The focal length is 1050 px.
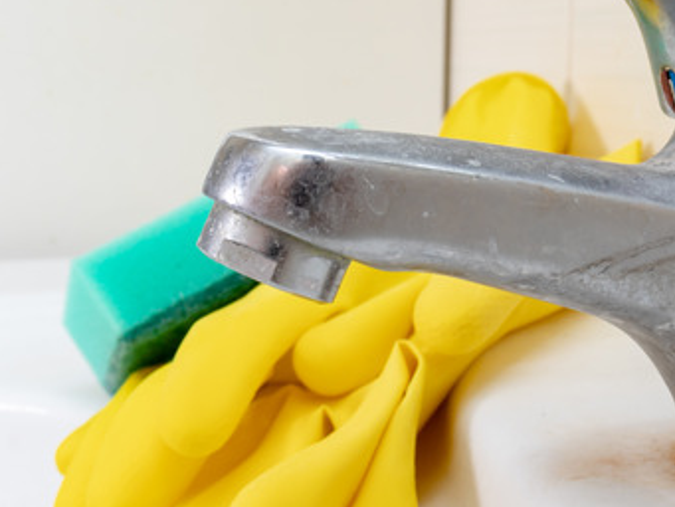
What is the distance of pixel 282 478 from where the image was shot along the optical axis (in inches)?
9.9

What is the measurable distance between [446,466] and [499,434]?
0.03m

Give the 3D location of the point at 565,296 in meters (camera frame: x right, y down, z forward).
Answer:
(0.04, 0.01, 0.20)

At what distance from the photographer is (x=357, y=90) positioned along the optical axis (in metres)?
0.68

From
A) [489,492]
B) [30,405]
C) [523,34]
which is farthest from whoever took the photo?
[523,34]

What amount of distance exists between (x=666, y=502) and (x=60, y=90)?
19.6 inches

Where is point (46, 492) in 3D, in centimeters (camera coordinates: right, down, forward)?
(-11, 9, 42)

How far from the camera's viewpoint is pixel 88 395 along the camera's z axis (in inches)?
17.0

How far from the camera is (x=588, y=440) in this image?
274 millimetres

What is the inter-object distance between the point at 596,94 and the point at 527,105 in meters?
0.04

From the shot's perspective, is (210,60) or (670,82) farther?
(210,60)

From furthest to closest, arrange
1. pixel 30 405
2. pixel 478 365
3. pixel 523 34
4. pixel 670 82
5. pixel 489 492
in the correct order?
pixel 523 34, pixel 30 405, pixel 478 365, pixel 489 492, pixel 670 82

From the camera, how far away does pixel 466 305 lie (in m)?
0.29

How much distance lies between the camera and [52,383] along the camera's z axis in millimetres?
447

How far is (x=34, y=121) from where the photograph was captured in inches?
25.4

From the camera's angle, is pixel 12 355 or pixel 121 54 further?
pixel 121 54

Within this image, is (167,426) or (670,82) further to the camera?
(167,426)

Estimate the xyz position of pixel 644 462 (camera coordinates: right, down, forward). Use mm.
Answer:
(76, 52, 258)

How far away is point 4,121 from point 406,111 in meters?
0.25

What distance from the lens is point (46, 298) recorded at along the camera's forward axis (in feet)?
1.80

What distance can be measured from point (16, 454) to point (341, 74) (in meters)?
0.34

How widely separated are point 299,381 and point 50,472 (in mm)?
138

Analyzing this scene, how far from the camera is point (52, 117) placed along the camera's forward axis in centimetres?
65
